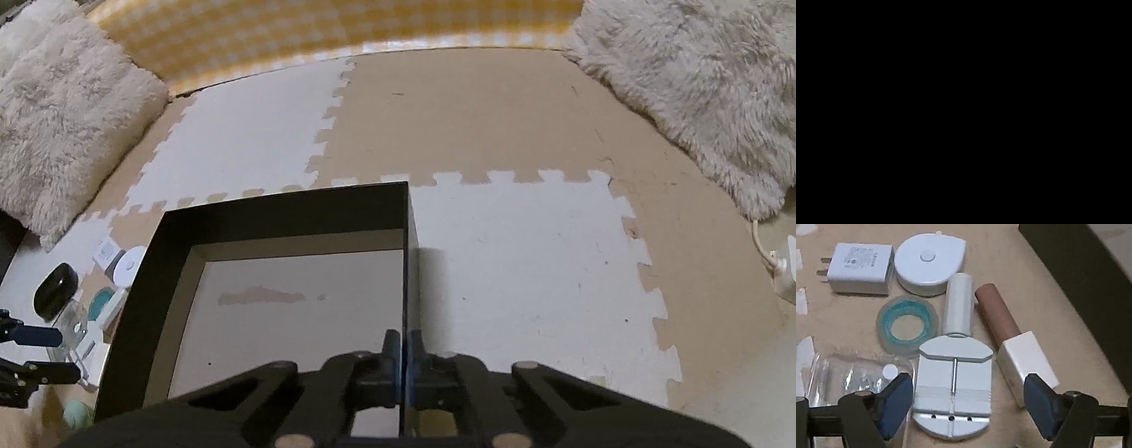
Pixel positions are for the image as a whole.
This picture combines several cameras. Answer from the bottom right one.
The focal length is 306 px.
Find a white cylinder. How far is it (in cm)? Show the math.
Pixel: (958, 307)
Opposite edges: (944, 302), (973, 305)
Span in pixels = √((973 - 944)² + (305 - 302)²) = 29 px
Real span ≈ 1.9 cm
Distance = focal length × real span / span in pixels = 306 × 1.9 / 29 = 20.0 cm
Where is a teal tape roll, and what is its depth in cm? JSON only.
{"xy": [906, 323], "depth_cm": 21.5}
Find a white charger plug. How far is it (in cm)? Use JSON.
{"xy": [859, 268], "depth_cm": 21.4}
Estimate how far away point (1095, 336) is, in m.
0.217
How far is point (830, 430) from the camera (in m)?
0.089
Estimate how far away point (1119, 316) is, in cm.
18.4
